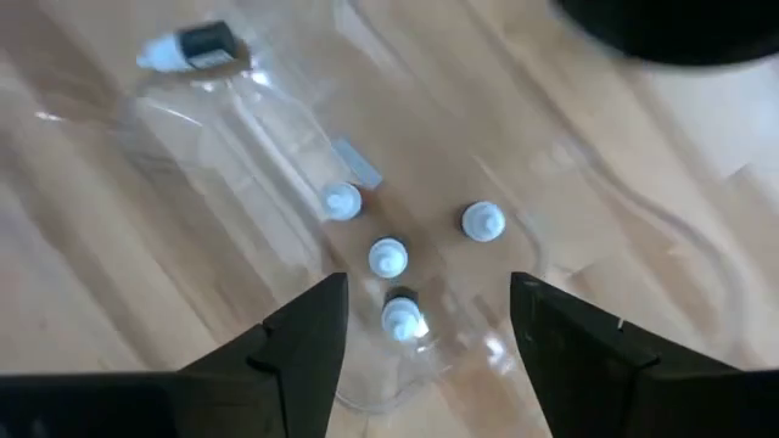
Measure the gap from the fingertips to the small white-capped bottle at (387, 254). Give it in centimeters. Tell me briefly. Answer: Close to 6.5 centimetres.
